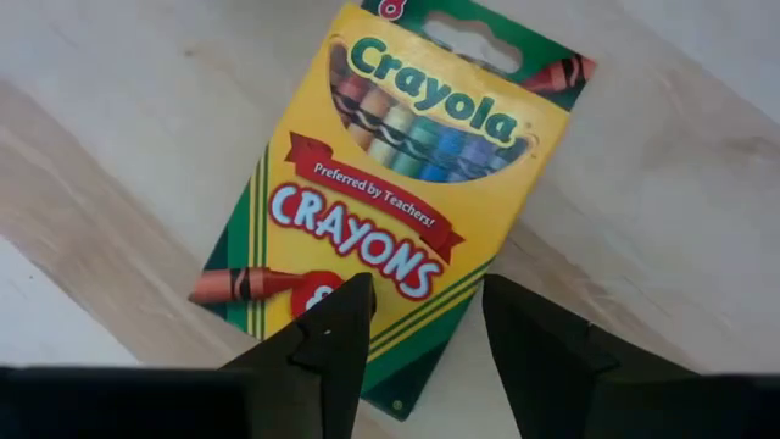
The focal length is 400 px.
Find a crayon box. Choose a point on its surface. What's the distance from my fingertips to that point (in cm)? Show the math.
Where the fingertips would meet: at (429, 288), depth ≈ 10.9 cm
Crayon box: at (418, 133), depth ≈ 10.2 cm
Forward = object depth - fingertip depth = 10.2 - 10.9 = -0.7 cm
Right of the fingertips ≈ -0.3 cm
Down from the fingertips ≈ -4.1 cm
Straight-line distance = √(forward² + right² + down²) = √((-0.7)² + (-0.3)² + (-4.1)²) = 4.2 cm
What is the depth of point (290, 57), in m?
0.114
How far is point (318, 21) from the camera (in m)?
0.114
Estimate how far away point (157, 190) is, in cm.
11.4
